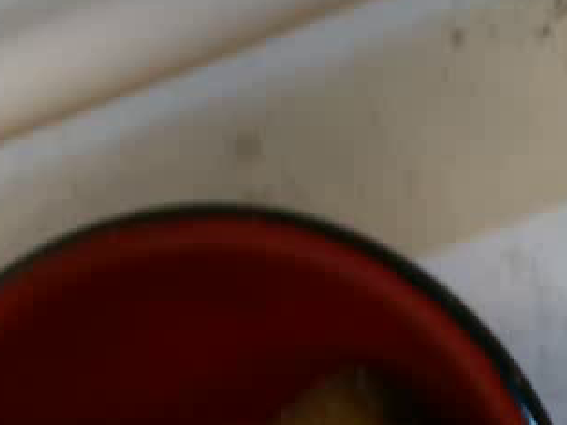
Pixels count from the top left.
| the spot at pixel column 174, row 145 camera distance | 29.2 cm |
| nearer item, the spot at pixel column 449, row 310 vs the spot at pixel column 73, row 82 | The spot at pixel column 73, row 82 |
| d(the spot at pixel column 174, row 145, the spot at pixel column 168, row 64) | 12.1 cm |
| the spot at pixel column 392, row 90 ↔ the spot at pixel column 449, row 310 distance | 9.2 cm |
